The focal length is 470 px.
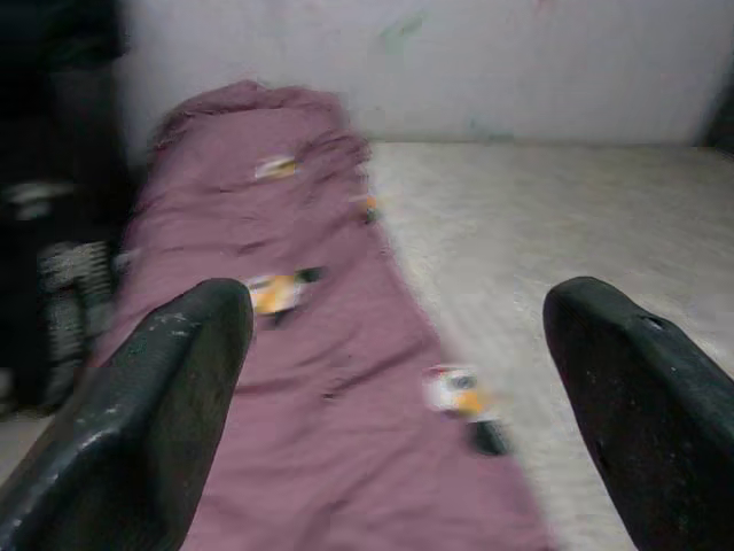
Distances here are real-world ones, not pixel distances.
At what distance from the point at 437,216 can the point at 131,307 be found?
0.599 m

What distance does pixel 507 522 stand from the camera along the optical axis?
0.429 m

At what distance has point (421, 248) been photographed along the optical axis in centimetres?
86.9

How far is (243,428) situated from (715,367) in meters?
0.493

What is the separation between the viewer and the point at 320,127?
3.732ft

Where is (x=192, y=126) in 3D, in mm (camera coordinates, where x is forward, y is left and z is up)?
(1073, 406, 339)

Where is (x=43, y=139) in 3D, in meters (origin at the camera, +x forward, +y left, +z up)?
(0.860, 0.599, 0.248)

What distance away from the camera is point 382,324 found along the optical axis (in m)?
0.643

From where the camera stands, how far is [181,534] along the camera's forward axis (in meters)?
0.071

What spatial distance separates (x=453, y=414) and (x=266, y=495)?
0.722ft

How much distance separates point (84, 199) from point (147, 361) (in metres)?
1.035

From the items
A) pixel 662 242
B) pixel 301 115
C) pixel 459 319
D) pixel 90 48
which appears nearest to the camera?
pixel 459 319

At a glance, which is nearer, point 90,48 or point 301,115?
point 90,48

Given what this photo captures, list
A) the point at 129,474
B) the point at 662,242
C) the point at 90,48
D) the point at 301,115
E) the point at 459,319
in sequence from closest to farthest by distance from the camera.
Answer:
the point at 129,474 < the point at 459,319 < the point at 90,48 < the point at 662,242 < the point at 301,115

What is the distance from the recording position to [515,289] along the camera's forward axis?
2.568 ft

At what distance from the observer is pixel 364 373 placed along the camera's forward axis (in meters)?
0.565

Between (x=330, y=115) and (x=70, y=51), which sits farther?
(x=330, y=115)

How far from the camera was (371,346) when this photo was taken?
606 mm

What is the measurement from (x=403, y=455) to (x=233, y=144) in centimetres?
79.9

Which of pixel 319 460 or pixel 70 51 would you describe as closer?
pixel 319 460

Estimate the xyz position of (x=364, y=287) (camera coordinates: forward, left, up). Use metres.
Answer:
(0.714, 0.007, -0.020)

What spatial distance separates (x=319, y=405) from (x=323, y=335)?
0.389 feet

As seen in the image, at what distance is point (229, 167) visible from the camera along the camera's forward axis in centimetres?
98.0
